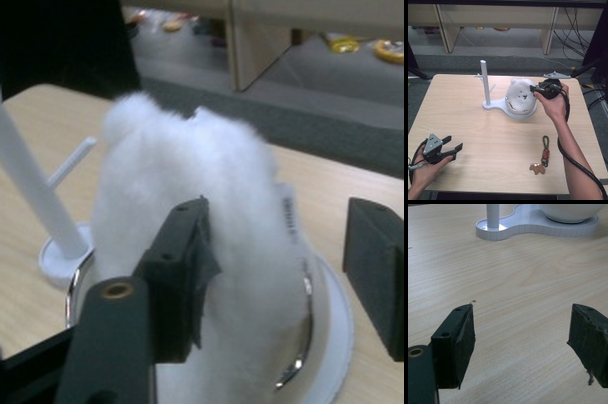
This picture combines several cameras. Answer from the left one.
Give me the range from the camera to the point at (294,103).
62.7in
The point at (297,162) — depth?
14.9in
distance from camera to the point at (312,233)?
12.2in
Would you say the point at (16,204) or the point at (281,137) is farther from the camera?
The point at (281,137)
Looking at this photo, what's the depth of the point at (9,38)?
45.1in
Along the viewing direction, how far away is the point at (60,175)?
10.4in
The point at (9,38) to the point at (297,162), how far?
43.6in
